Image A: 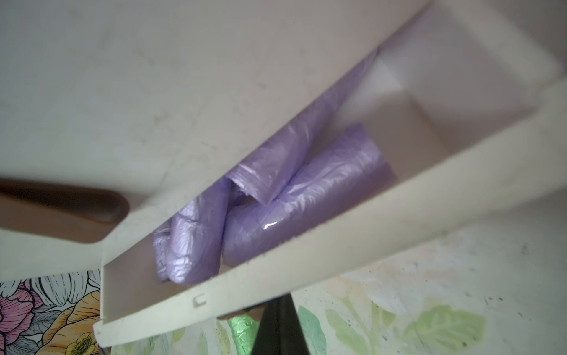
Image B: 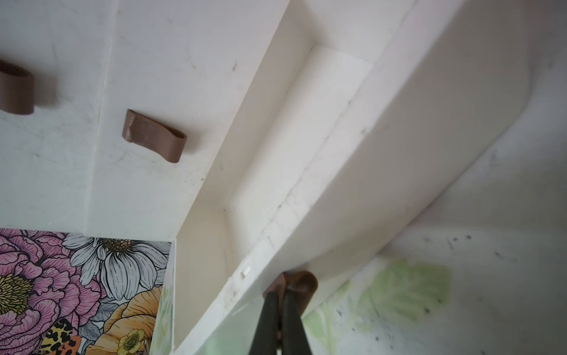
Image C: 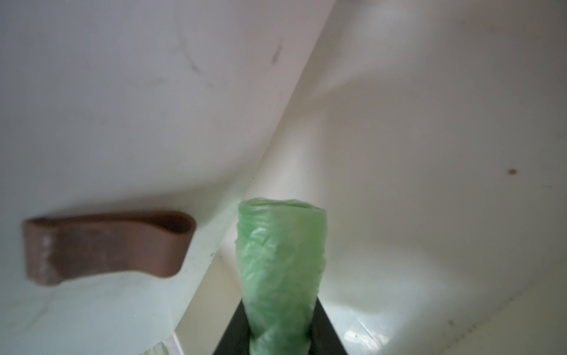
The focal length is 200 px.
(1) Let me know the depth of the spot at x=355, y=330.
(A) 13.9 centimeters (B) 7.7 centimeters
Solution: A
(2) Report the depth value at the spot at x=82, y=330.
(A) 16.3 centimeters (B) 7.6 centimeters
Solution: B
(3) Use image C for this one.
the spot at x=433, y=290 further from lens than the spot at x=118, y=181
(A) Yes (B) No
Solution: A
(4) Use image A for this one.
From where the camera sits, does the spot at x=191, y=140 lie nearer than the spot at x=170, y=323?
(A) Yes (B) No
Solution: A
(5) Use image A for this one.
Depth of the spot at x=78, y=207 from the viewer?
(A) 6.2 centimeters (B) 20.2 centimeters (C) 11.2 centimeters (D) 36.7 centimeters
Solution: A
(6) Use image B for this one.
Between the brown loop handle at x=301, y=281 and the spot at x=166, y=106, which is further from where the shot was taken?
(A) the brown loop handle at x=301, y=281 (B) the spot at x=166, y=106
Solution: B
